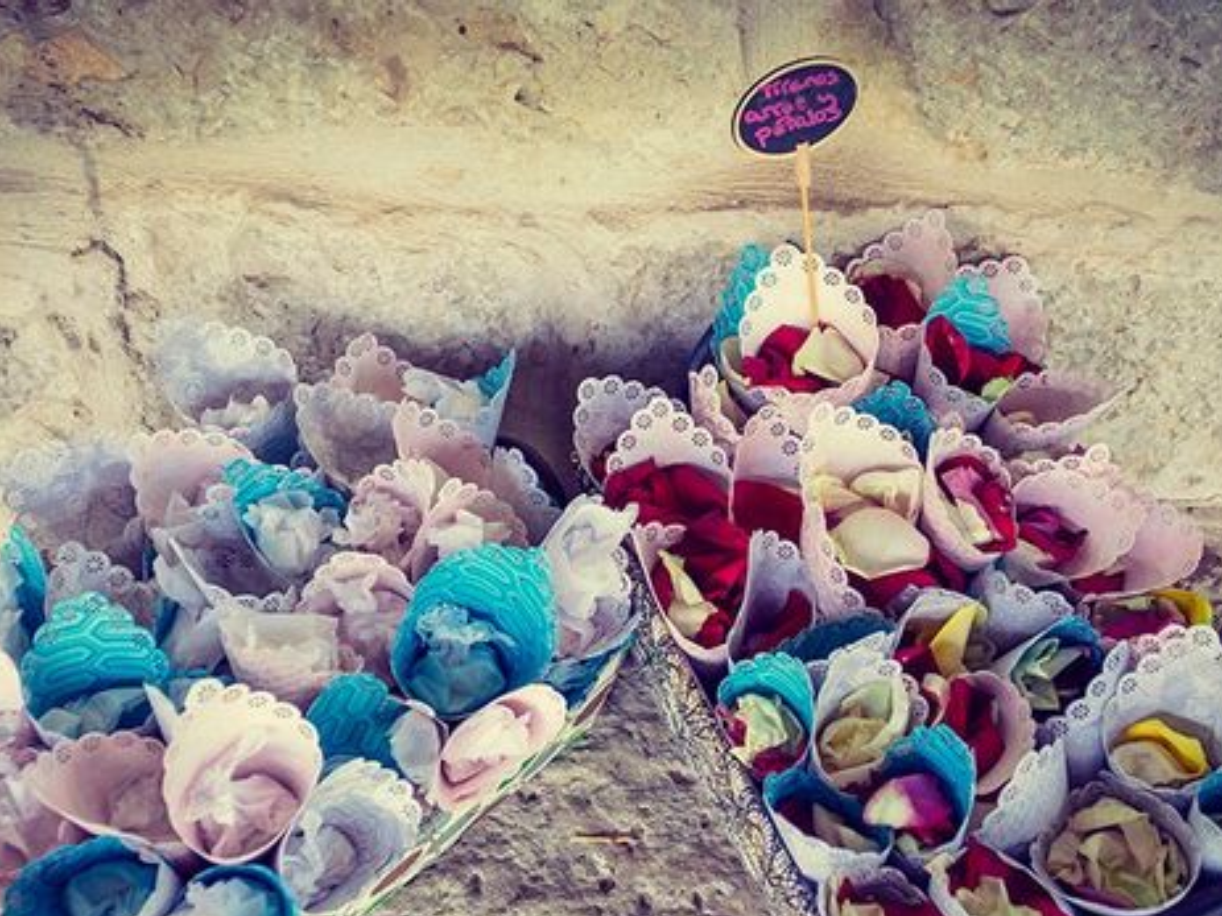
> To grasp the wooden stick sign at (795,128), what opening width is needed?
2.2 inches
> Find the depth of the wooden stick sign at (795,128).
37.2 inches
